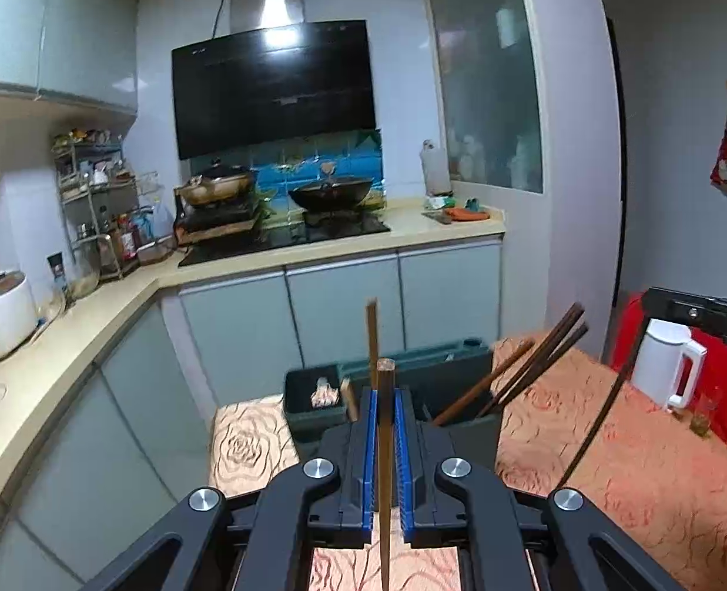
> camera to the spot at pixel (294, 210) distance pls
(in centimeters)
around 159.2 centimeters
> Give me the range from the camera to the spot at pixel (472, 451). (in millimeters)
around 341 millimeters
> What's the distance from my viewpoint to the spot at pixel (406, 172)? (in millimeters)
around 1625 millimeters
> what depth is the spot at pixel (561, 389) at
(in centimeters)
around 50.4 centimeters
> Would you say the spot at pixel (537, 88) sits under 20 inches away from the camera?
no
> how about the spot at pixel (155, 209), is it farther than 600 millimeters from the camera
yes
